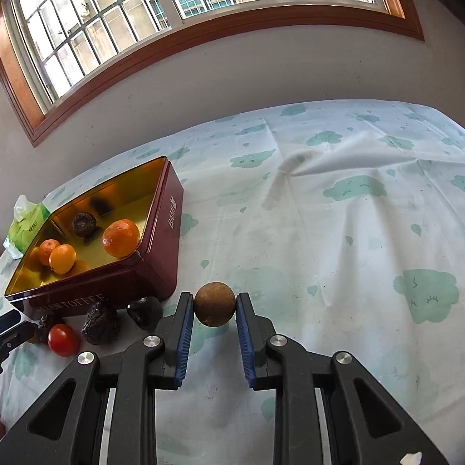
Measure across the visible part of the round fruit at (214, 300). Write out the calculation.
Real size ≈ 2.6 cm
Edge pixels: (214, 281), (214, 327)
Size in the image = 327 - 281 = 46 px
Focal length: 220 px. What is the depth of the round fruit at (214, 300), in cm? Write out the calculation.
Depth = focal length × real size / size in the image = 220 × 2.6 / 46 = 12.4 cm
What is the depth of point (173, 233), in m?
0.20
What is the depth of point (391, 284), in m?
0.10
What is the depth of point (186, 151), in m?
0.39
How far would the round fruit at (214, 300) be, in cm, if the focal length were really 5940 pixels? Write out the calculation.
Depth = focal length × real size / size in the image = 5940 × 2.6 / 46 = 335.7 cm
